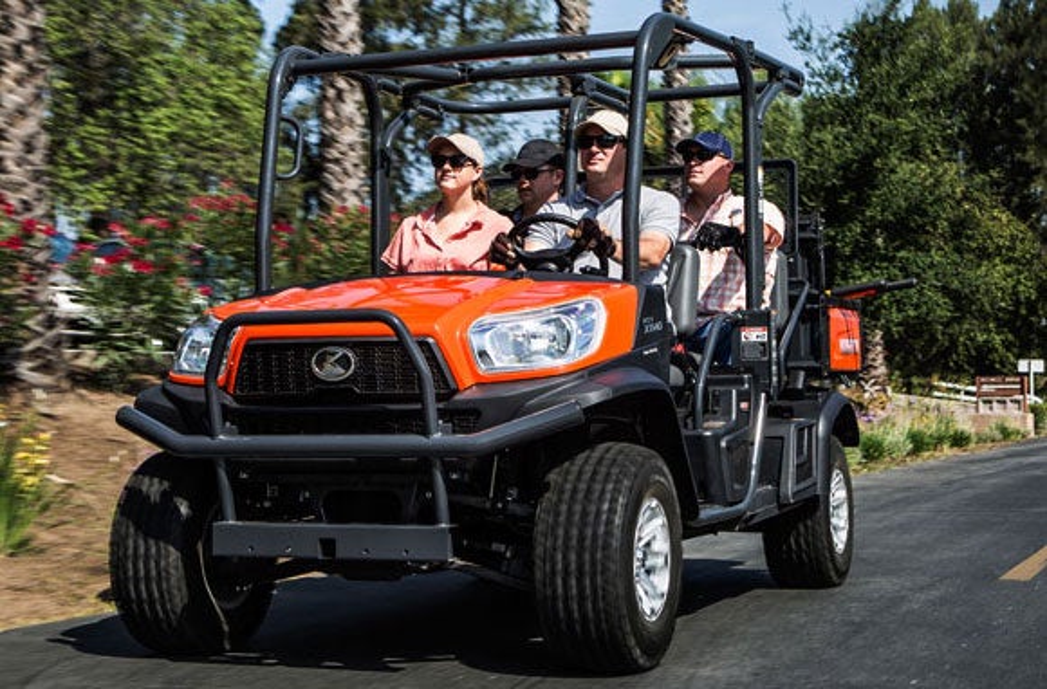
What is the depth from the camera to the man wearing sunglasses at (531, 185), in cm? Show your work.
Edges: (532, 139), (532, 215)
Real size across the line of sight: about 35.2 cm
Size in pixels = 215 - 139 = 76 px
Focal length: about 1660 px
Depth = focal length * real size / size in pixels = 1660 * 35.2 / 76 = 768.8 cm
